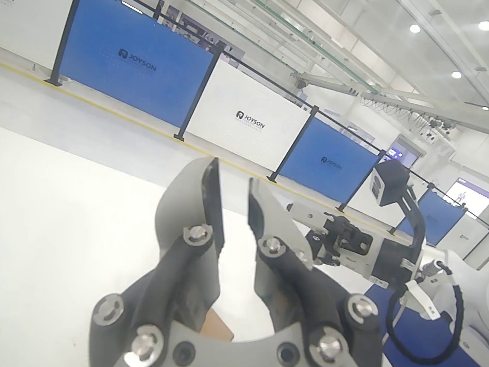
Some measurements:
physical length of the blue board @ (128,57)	1.41 m.
